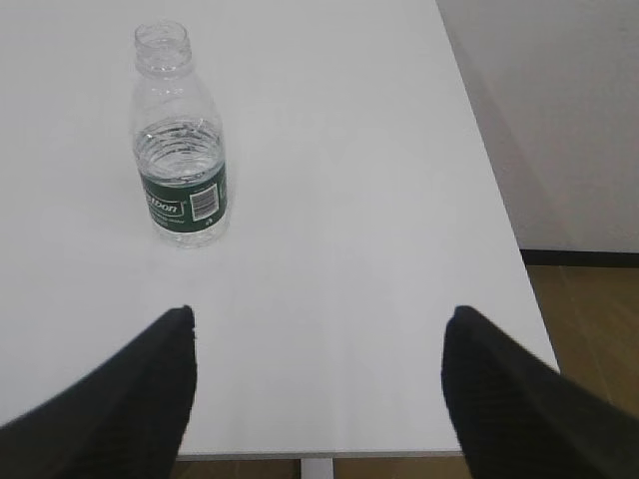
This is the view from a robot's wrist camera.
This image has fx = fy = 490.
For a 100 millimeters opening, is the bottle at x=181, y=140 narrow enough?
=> Yes
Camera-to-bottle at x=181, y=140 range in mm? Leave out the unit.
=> 309
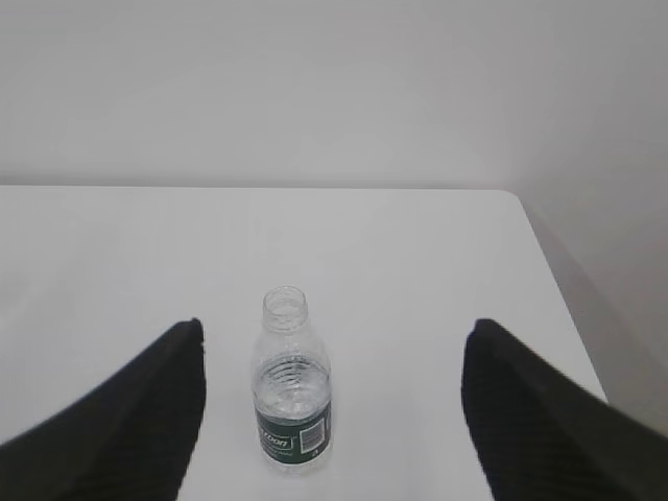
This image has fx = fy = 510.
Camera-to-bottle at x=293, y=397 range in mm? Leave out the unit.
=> 362
